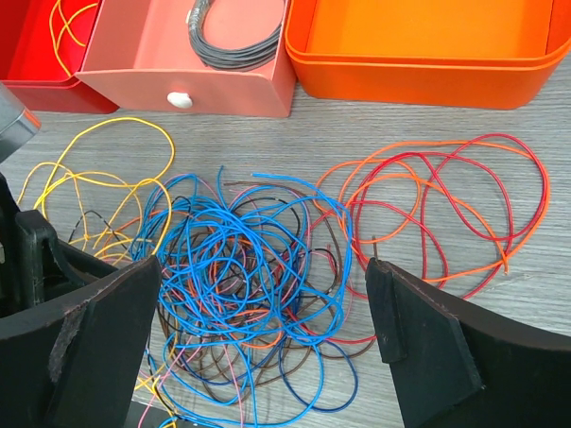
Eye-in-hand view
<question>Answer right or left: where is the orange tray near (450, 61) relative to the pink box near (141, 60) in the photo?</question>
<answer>right</answer>
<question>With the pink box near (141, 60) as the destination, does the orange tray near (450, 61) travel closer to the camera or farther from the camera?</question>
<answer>farther</answer>
